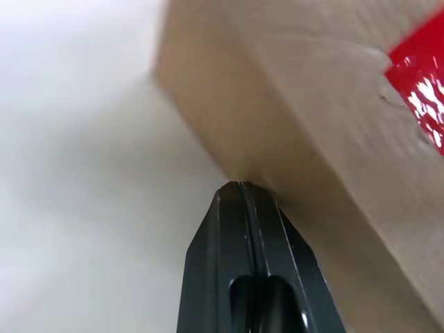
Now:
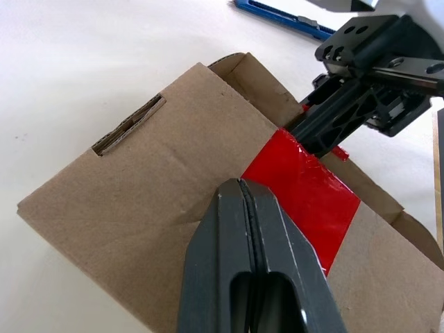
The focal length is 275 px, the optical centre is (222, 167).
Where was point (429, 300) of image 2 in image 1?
out of view
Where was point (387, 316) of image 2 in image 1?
out of view
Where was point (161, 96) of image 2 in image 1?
out of view
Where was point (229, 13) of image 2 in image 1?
out of view
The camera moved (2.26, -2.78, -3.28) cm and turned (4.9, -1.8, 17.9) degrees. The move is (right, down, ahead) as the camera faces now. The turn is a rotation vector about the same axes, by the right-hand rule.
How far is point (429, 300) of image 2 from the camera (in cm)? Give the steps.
In image 1: out of view, so can't triangulate
Depth by eye ≈ 11.0 cm
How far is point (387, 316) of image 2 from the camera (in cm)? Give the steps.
In image 1: out of view, so can't triangulate
Depth by eye ≈ 10.1 cm
